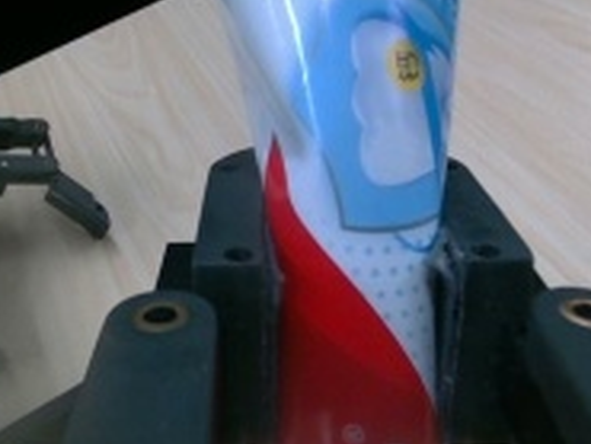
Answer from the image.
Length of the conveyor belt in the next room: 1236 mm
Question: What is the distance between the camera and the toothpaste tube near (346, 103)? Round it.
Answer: 8 cm

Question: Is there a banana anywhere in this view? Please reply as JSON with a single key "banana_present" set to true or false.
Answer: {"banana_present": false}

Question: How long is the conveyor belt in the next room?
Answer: 1236 mm

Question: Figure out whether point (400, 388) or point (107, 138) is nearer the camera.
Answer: Point (400, 388)

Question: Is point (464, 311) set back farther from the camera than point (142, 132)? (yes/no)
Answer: No

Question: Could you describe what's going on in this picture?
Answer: A dark gripper is holding a shiny tube-like package between its two jaws, above a pale wood-grain surface. The package is white, blue and red, with a small yellow round mark near the top. Part of another dark mechanical device shows at the left edge.

